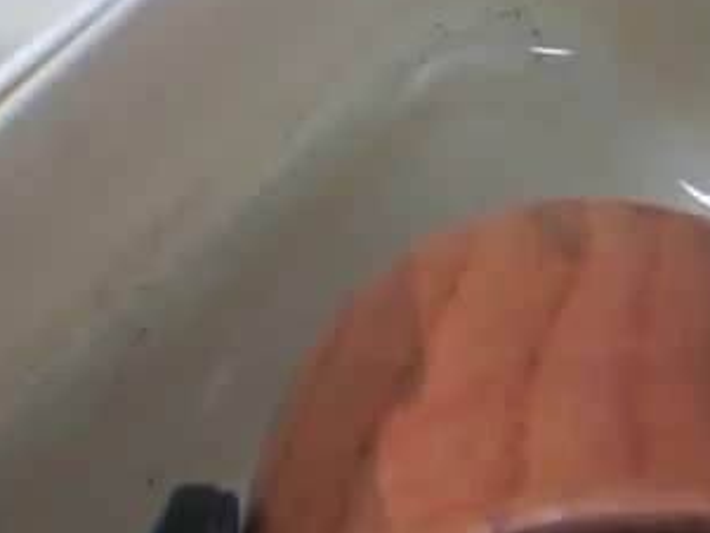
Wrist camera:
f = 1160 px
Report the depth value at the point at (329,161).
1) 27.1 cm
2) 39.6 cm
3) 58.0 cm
1

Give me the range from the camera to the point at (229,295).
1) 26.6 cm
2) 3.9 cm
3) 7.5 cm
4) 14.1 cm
1

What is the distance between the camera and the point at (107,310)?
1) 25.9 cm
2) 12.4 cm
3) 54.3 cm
1

